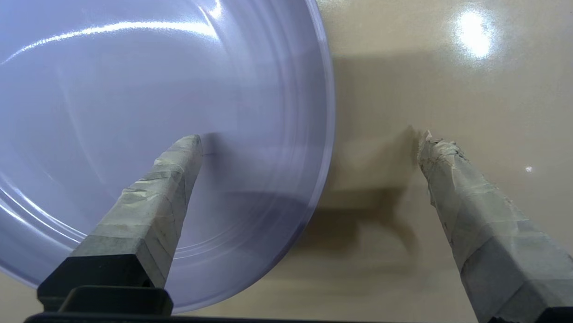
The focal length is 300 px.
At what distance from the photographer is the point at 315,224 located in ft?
0.52

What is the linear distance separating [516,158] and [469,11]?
0.07 metres

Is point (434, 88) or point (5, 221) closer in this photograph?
point (434, 88)

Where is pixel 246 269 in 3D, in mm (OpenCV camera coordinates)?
(-19, 51, 141)

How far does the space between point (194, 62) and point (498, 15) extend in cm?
13.1

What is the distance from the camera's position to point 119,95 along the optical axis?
152 mm

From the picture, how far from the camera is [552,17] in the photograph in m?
0.11

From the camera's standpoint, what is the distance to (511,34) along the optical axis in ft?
0.38

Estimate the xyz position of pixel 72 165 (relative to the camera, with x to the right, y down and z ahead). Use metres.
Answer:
(-0.116, 0.002, 0.162)

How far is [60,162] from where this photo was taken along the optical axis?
162 millimetres

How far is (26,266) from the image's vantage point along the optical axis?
0.15 meters

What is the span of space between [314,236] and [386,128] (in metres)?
0.07

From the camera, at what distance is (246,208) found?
0.15m

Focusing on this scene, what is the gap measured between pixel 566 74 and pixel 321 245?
130mm

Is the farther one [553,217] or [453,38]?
[553,217]

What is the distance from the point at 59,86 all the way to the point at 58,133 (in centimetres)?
2.4

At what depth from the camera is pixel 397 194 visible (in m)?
0.14

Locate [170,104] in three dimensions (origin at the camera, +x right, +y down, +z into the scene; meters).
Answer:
(-0.059, -0.028, 0.151)

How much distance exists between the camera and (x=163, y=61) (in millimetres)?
145

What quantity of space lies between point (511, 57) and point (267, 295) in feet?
0.55

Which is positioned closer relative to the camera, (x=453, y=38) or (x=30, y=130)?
(x=453, y=38)
